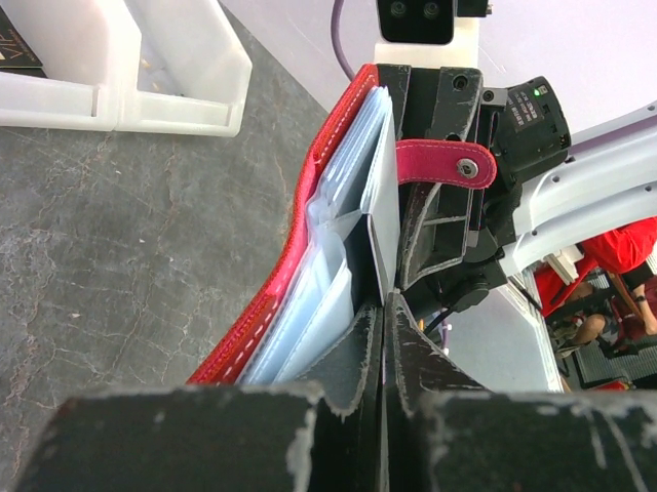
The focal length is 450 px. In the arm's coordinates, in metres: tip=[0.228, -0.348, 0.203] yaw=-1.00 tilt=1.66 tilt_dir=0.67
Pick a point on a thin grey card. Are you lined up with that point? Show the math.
Thin grey card: pixel (386, 174)
Where the gripper would land if lowered straight down: (124, 459)
Gap right in the picture ≈ -0.029 m (measured in the arm's xy plane; from this camera angle, the point appears right of the landing spot)
Gap up in the picture ≈ 0.018 m
Picture right, in the arm's axes = (cos(yaw), sin(yaw)) = (cos(-1.00), sin(-1.00)) = (0.540, -0.841)
Picture up, in the arm's axes = (-sin(yaw), cos(yaw)) = (0.841, 0.540)
Move = gap right × picture right + gap up × picture up = -0.029 × (0.540, -0.841) + 0.018 × (0.841, 0.540) = (-0.001, 0.034) m
Goal = tip + move = (0.228, -0.348) + (-0.001, 0.034) = (0.227, -0.314) m
Distance to move = √((-0.001)² + 0.034²) = 0.034 m
Lined up (within 0.02 m)? 0.034 ≥ 0.02, so no
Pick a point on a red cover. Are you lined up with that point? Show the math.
Red cover: pixel (297, 246)
Where the gripper would land if lowered straight down: (124, 459)
Gap right in the picture ≈ -0.045 m (measured in the arm's xy plane; from this camera angle, the point appears right of the landing spot)
Gap up in the picture ≈ -0.016 m (measured in the arm's xy plane; from this camera angle, the point appears above the landing spot)
Picture right, in the arm's axes = (cos(yaw), sin(yaw)) = (cos(-1.00), sin(-1.00)) = (0.540, -0.841)
Picture up, in the arm's axes = (-sin(yaw), cos(yaw)) = (0.841, 0.540)
Move = gap right × picture right + gap up × picture up = -0.045 × (0.540, -0.841) + (-0.016) × (0.841, 0.540) = (-0.038, 0.029) m
Goal = tip + move = (0.228, -0.348) + (-0.038, 0.029) = (0.190, -0.319) m
Distance to move = √((-0.038)² + 0.029²) = 0.048 m
Lined up (within 0.02 m)? 0.048 ≥ 0.02, so no
